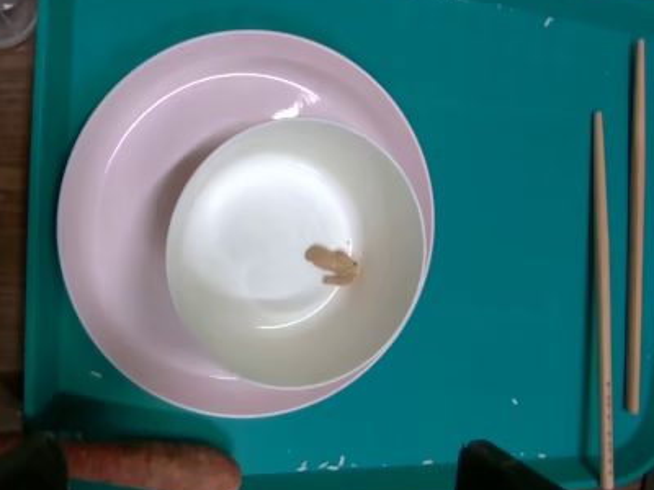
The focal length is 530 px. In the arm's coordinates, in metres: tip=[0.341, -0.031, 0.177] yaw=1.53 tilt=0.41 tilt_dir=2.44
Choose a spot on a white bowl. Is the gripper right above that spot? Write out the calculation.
White bowl: pixel (300, 187)
Spot straight below the gripper: (172, 301)
Gap right in the picture ≈ 0.067 m
Gap up in the picture ≈ 0.054 m
Picture right, in the arm's axes = (cos(yaw), sin(yaw)) = (cos(1.53), sin(1.53)) = (0.041, 0.999)
Picture up, in the arm's axes = (-sin(yaw), cos(yaw)) = (-0.999, 0.041)
Move = gap right × picture right + gap up × picture up = 0.067 × (0.041, 0.999) + 0.054 × (-0.999, 0.041) = (-0.051, 0.069) m
New position = tip + move = (0.341, -0.031) + (-0.051, 0.069) = (0.290, 0.038) m
Length of the move = √((-0.051)² + 0.069²) = 0.086 m
Lined up (within 0.02 m)? 0.086 ≥ 0.02, so no
